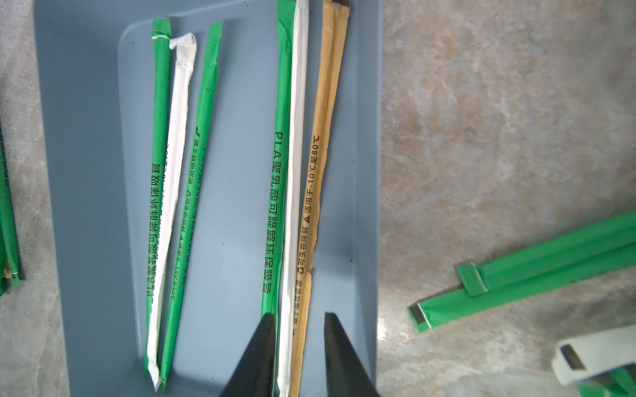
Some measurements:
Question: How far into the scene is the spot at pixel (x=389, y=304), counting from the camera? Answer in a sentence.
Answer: The distance between the lens and the spot at pixel (x=389, y=304) is 13.0 centimetres.

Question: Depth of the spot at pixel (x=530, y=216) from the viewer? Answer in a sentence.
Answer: The camera is separated from the spot at pixel (x=530, y=216) by 11.2 centimetres.

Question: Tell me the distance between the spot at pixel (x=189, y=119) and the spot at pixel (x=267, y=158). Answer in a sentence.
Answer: Going straight from the spot at pixel (x=189, y=119) to the spot at pixel (x=267, y=158) covers 6.0 centimetres.

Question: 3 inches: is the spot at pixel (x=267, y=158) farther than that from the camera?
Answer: yes

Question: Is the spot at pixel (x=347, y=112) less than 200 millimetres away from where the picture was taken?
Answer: yes

